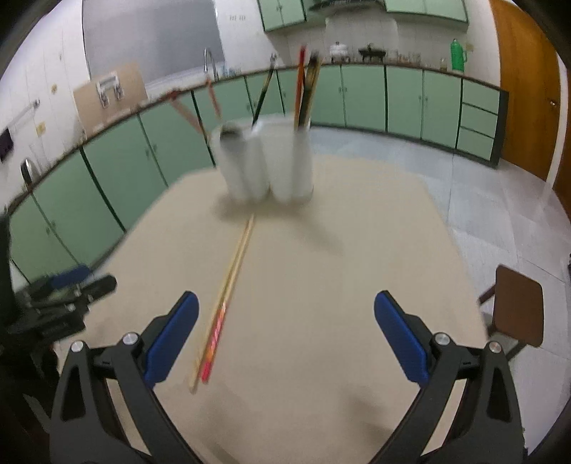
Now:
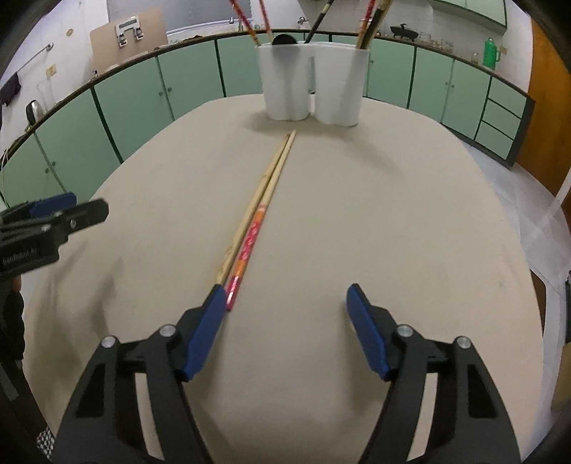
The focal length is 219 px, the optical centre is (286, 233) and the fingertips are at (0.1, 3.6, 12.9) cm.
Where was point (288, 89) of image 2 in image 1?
[243, 176]
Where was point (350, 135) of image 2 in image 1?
[303, 212]
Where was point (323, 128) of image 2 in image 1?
[279, 207]
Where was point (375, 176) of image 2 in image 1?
[316, 260]
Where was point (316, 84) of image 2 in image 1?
[267, 167]
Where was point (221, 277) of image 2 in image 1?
[199, 363]
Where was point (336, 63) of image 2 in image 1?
[280, 149]
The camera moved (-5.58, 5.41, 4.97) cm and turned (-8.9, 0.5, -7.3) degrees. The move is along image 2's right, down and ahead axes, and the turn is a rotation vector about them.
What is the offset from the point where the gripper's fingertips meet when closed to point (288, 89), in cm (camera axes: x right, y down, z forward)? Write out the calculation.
In image 1: (243, 176)
Lens distortion: too large to triangulate
Estimated depth ≈ 25.5 cm
Right of the camera ≈ 0.2 cm
Down from the camera ≈ -19.9 cm
Offset = (right, down, depth) - fingertips = (0.2, -19.9, 25.5) - (0.1, 3.6, 12.9) = (0.1, -23.5, 12.6) cm
Is that point where the fingertips would close? no
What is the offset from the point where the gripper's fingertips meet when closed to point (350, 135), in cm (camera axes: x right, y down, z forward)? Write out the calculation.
In image 1: (303, 212)
Lens distortion: too large to triangulate
Estimated depth ≈ 26.0 cm
Right of the camera ≈ 8.5 cm
Down from the camera ≈ -12.9 cm
Offset = (right, down, depth) - fingertips = (8.5, -12.9, 26.0) - (0.1, 3.6, 12.9) = (8.4, -16.5, 13.1) cm
Is that point where the fingertips would close? no
